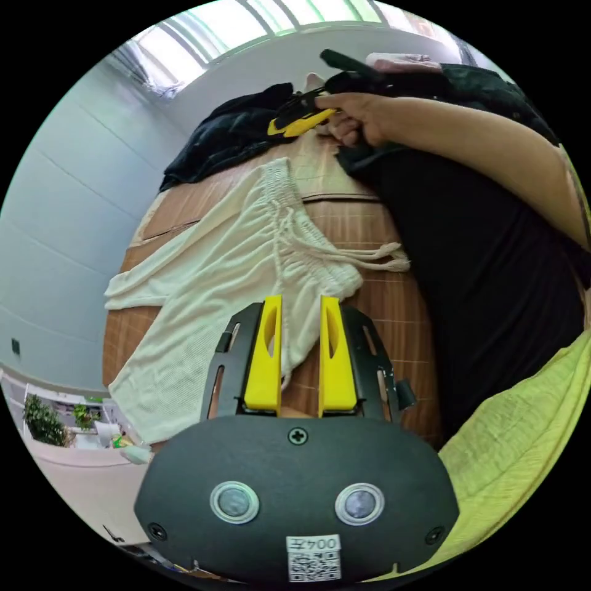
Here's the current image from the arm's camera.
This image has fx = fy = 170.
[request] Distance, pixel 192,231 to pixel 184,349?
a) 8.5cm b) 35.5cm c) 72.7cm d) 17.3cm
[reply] b
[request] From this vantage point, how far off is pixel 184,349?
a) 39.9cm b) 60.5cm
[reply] a
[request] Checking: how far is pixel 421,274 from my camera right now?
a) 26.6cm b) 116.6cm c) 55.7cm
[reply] a
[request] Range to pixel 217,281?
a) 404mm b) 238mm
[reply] a
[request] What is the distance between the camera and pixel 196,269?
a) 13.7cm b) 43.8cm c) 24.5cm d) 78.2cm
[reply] b
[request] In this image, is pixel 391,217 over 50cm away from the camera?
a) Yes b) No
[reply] b
